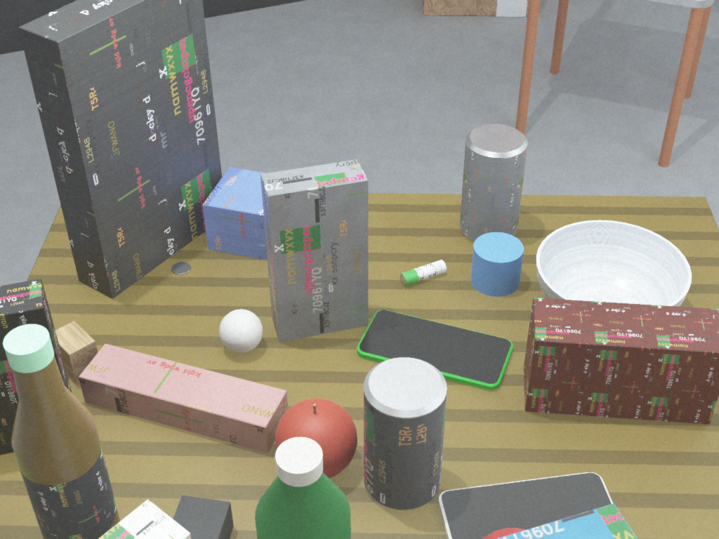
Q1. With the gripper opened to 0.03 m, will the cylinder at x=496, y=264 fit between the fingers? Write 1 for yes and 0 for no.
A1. 0

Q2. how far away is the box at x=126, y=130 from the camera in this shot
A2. Approximately 0.982 m.

